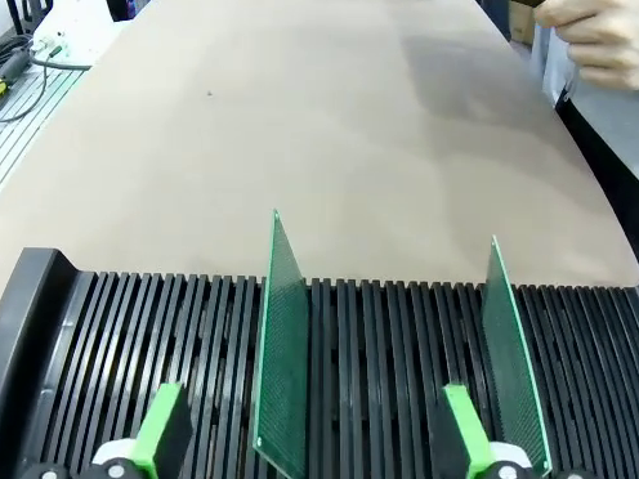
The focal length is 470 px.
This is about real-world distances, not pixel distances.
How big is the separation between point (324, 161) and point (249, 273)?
0.137 m

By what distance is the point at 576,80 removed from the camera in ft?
1.539

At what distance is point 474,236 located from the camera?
1.161 ft

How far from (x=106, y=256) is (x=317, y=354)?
18.3 cm

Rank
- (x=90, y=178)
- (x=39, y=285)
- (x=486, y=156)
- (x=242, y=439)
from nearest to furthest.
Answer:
1. (x=242, y=439)
2. (x=39, y=285)
3. (x=90, y=178)
4. (x=486, y=156)

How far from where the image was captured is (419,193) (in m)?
0.384

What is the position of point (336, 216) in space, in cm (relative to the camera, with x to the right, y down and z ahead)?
(1.4, -1.8, 36.1)

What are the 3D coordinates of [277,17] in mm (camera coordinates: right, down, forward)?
(-61, -337, 641)

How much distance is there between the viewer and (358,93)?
0.491 m

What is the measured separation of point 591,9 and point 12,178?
51.2 cm

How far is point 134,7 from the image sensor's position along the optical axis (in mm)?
1806

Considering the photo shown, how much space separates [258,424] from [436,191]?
0.918 ft

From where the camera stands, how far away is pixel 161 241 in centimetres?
33.8

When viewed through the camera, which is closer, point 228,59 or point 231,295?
point 231,295

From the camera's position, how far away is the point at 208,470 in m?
0.213

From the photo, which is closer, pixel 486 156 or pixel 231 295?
pixel 231 295

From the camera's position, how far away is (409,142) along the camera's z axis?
0.433m

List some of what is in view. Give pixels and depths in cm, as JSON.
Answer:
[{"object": "rack", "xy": [35, 372], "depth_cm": 22.9}]
